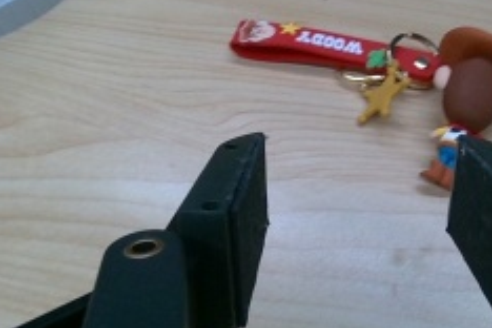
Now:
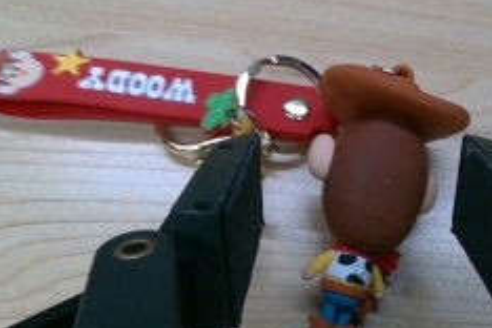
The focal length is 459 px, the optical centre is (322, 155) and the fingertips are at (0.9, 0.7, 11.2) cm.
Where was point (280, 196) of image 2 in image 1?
[410, 112]
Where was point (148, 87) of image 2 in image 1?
[334, 44]
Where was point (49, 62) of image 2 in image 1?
[278, 27]
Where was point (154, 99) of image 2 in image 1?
[338, 50]
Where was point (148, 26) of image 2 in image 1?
[325, 18]
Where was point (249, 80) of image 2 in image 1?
[393, 46]
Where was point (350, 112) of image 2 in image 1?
[458, 57]
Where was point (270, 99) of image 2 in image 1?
[406, 56]
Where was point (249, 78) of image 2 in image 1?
[393, 45]
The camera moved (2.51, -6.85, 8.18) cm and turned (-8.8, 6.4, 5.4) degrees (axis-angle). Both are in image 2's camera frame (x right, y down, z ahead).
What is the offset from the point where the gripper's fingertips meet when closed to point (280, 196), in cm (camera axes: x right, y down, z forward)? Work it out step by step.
Match in image 1: (410, 112)
Lens distortion: small
Corrected for the turn = (410, 112) rotated by (8.8, -6.4, -5.4) degrees = (352, 35)
Shift in y = 35 − 196 = -161 px
Pixels from centre = 35 − 155 = -120 px
Depth = (focal length × move down − pixels from centre × move ahead) ÷ shift = (459 × (-6.85) − (-120) × 8.18) ÷ (-161) = (-3144.15 − (-981.6)) ÷ (-161) = -2162.55 ÷ (-161) = 13.4 cm
Right of the camera = (x − centre x) × depth ÷ focal length = (280 − 322) × 13.4 ÷ 459 = -1.2 cm
Down from the camera = (y − centre y) × depth ÷ focal length = (196 − 155) × 13.4 ÷ 459 = 1.2 cm
Offset = (right, down, depth) − fingertips = (-1.2, 1.2, 13.4) − (0.9, 0.7, 11.2) = (-2.1, 0.5, 2.2) cm
Between the fingers? no
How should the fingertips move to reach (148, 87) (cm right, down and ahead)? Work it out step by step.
Match in image 1: (334, 44)
Lens distortion: small
Corrected for the turn = (334, 44) rotated by (8.8, -6.4, -5.4) degrees = (267, -33)
Shift in y = -33 − 87 = -120 px
Pixels from centre = -33 − 155 = -188 px
Depth = (focal length × move down − pixels from centre × move ahead) ÷ shift = (459 × (-6.85) − (-188) × 8.18) ÷ (-120) = (-3144.15 − (-1537.84)) ÷ (-120) = -1606.31 ÷ (-120) = 13.4 cm
Right of the camera = (x − centre x) × depth ÷ focal length = (148 − 322) × 13.4 ÷ 459 = -5.1 cm
Down from the camera = (y − centre y) × depth ÷ focal length = (87 − 155) × 13.4 ÷ 459 = -2.0 cm
Offset = (right, down, depth) − fingertips = (-5.1, -2.0, 13.4) − (0.9, 0.7, 11.2) = (-6.0, -2.7, 2.2) cm
Between the fingers? no
